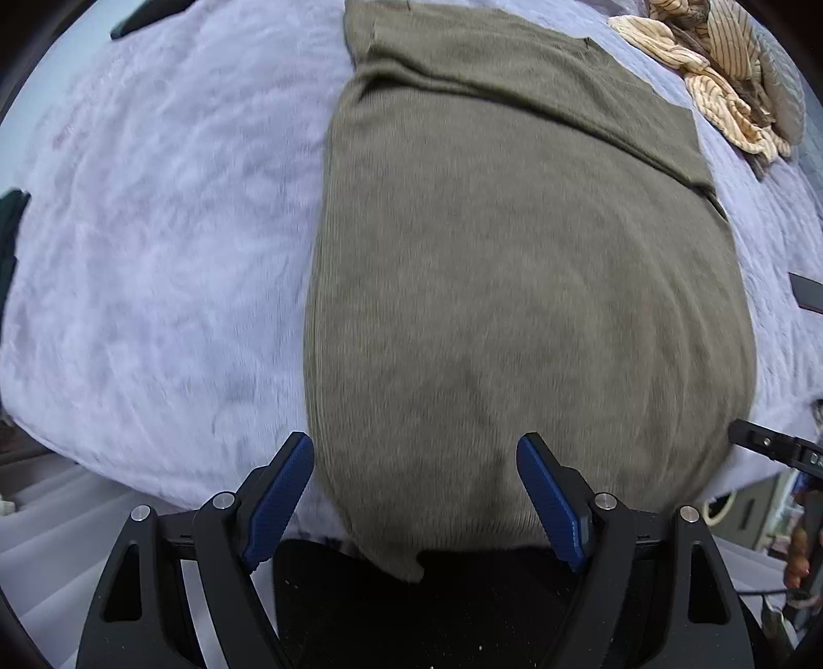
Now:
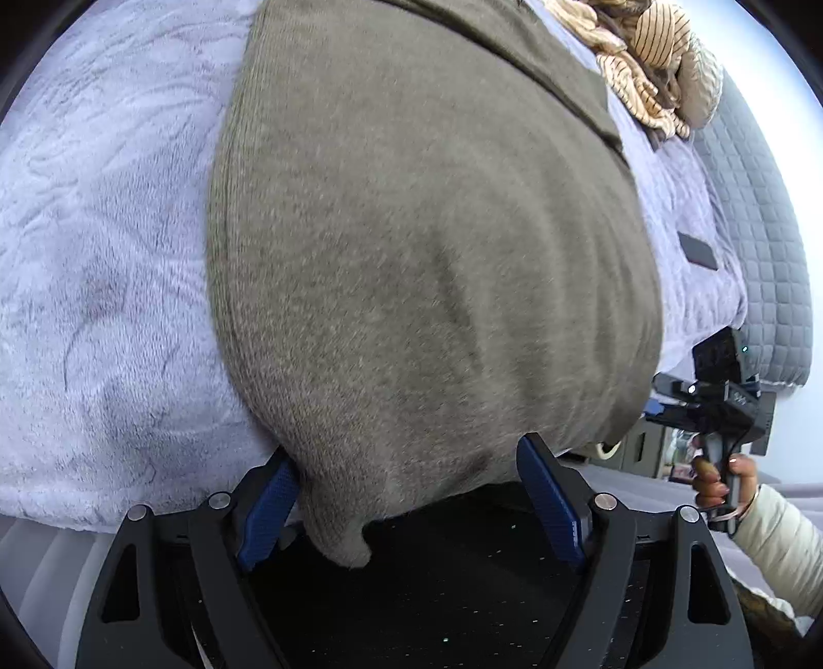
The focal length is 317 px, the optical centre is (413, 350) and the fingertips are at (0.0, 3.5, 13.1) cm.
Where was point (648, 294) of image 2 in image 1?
[731, 369]
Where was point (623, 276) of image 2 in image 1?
[695, 358]
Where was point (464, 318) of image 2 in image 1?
[489, 424]
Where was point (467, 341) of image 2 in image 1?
[491, 441]
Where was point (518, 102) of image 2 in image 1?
[586, 180]
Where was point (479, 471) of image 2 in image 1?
[498, 514]
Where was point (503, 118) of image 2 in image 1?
[568, 206]
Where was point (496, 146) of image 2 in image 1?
[554, 245]
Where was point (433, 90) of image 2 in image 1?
[492, 195]
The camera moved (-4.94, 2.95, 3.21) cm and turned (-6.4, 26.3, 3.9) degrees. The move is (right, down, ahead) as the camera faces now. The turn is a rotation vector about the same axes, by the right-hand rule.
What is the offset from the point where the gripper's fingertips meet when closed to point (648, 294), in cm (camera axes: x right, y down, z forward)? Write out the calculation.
Match in image 1: (731, 369)
Lens distortion: too large to triangulate
Depth ≈ 22.9 cm
Right of the camera ≈ 21.6 cm
Down from the camera ≈ -5.2 cm
Offset = (right, down, depth) − fingertips = (21.6, -5.2, 22.9) − (0.0, 3.5, 13.1) = (21.6, -8.7, 9.8) cm
Would closing now pinch that exact spot? no
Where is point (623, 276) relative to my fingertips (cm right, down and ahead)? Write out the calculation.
Match in image 1: (695, 358)
Lens distortion: too large to triangulate
Depth ≈ 19.6 cm
Right of the camera ≈ 15.9 cm
Down from the camera ≈ -5.6 cm
Offset = (right, down, depth) − fingertips = (15.9, -5.6, 19.6) − (0.0, 3.5, 13.1) = (15.9, -9.1, 6.5) cm
Would closing now pinch that exact spot? no
